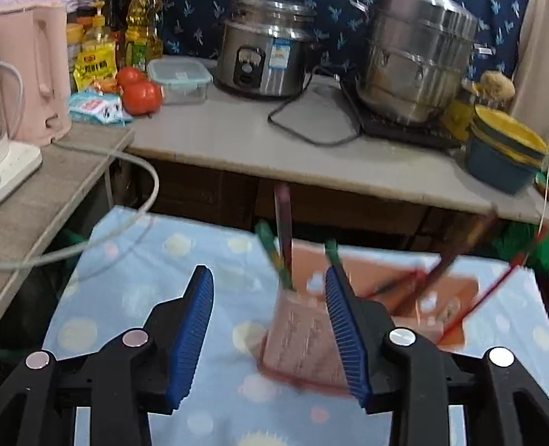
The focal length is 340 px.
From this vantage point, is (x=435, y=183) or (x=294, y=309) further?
(x=435, y=183)

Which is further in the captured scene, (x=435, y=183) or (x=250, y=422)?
(x=435, y=183)

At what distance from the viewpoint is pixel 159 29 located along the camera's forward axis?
100.1 cm

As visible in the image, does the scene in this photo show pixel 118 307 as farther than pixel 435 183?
No

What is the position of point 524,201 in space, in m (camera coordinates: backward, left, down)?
(-0.693, -0.631, -0.034)

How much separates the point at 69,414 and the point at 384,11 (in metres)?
0.832

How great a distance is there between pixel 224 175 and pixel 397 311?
53.3 cm

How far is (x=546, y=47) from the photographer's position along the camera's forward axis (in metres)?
0.723

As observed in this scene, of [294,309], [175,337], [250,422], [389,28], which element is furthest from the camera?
[389,28]

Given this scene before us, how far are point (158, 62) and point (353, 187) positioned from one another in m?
0.584

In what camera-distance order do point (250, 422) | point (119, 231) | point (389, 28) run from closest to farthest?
point (250, 422) → point (119, 231) → point (389, 28)

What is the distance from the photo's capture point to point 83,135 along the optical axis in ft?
1.719

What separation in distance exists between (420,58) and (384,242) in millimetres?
509

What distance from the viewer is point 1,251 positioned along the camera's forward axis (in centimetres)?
30.6

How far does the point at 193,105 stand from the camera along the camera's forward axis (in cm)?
75.1

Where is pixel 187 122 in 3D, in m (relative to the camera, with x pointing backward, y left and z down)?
(-0.681, 0.184, -0.209)

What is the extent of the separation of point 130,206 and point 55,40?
50.6 centimetres

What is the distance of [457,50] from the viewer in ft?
2.053

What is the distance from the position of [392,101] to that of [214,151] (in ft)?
1.432

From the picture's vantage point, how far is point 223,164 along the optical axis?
593 millimetres

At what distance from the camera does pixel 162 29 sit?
3.270ft

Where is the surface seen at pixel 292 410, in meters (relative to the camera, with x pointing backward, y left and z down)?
(-0.311, -0.018, 0.191)

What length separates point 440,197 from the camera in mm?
626
